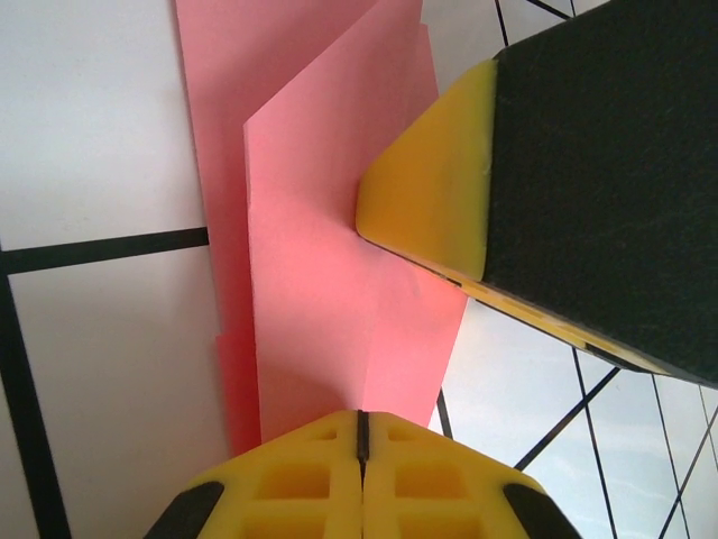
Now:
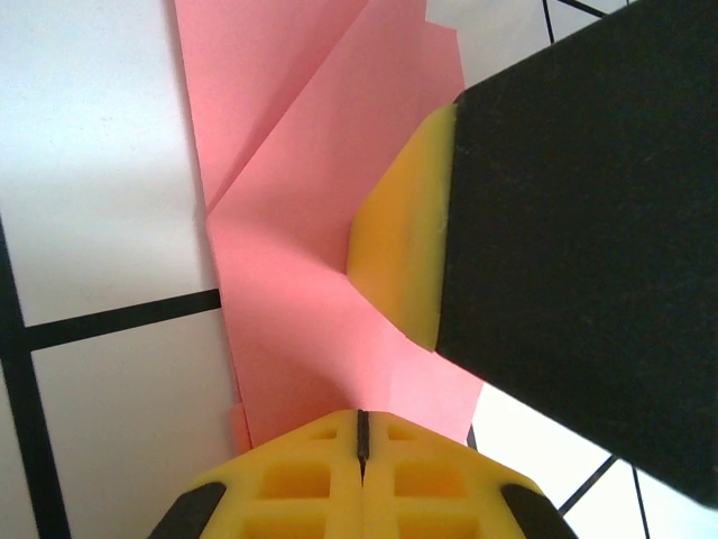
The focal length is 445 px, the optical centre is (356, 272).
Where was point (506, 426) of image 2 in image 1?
[472, 383]
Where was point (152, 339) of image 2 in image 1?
[130, 273]
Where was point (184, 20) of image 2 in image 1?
out of view
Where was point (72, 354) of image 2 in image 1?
[51, 281]
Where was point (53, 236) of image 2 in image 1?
[32, 165]
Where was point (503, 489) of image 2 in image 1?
on the gripper
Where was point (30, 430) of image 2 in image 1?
[10, 351]
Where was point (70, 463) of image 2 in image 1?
[49, 386]
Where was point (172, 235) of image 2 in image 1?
[150, 175]
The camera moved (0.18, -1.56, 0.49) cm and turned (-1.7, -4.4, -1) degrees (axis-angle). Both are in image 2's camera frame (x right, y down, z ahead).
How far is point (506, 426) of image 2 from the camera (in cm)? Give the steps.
Same point in image 1: (472, 383)
Lens distortion: small
Corrected for the turn = (472, 383) rotated by (1.7, 4.4, 1) degrees = (506, 374)
Disparity in y = 374 - 426 = -52 px
Pixels from centre = 374 - 272 = 102 px
Depth = (focal length · move down - pixels from centre · move ahead) / disparity = (445 · (-1.56) - 102 · 0.49) / (-52) = (-694.2 - 49.98) / (-52) = -744.18 / (-52) = 14.3 cm
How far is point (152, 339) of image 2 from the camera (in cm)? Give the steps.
Same point in image 1: (130, 273)
Lens distortion: small
Corrected for the turn = (130, 273) rotated by (1.7, 4.4, 1) degrees = (171, 256)
Disparity in y = 256 - 339 = -83 px
Pixels from centre = 256 - 272 = -16 px
Depth = (focal length · move down - pixels from centre · move ahead) / disparity = (445 · (-1.56) - (-16) · 0.49) / (-83) = (-694.2 - (-7.84)) / (-83) = -686.36 / (-83) = 8.3 cm
